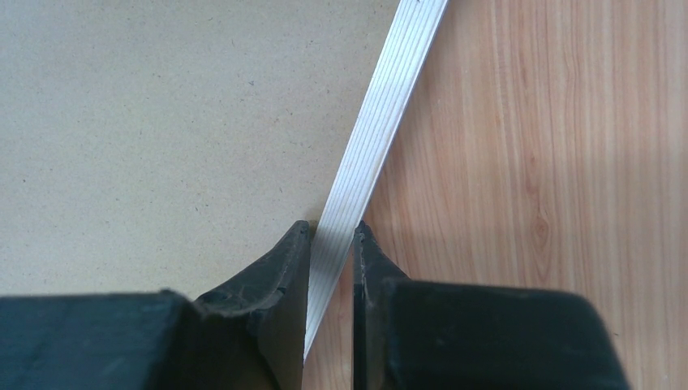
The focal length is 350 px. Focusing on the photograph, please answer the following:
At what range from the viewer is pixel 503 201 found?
141 mm

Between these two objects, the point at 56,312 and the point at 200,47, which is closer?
the point at 56,312

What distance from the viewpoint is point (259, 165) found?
0.510ft

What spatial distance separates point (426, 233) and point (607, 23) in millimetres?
102

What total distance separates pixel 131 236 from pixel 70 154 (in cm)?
5.2

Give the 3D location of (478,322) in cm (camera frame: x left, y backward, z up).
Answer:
(-1.3, -3.1, -1.2)

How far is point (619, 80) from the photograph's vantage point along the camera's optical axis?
12.7cm

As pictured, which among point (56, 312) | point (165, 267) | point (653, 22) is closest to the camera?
point (56, 312)

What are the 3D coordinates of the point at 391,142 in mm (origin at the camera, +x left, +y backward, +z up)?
(-20, -135, 20)

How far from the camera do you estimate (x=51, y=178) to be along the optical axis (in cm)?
18.0

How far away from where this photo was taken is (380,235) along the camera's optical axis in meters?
0.15

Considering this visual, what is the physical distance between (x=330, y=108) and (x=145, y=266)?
0.12m

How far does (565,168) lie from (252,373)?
5.29 inches

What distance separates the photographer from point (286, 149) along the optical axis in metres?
0.15

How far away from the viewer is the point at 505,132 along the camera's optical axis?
0.14 meters

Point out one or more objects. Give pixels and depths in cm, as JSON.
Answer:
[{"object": "board", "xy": [161, 122], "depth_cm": 16.2}]

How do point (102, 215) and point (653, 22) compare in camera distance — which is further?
point (102, 215)

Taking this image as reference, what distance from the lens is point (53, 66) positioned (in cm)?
16.8
